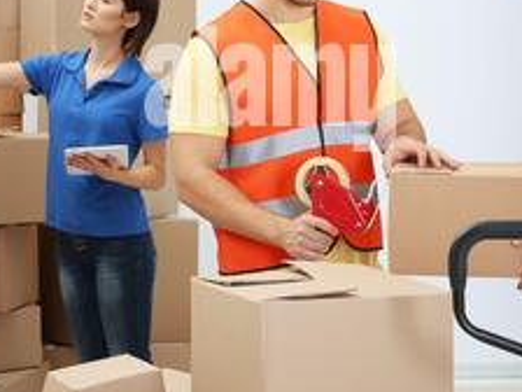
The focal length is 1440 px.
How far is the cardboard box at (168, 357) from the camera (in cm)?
475.4
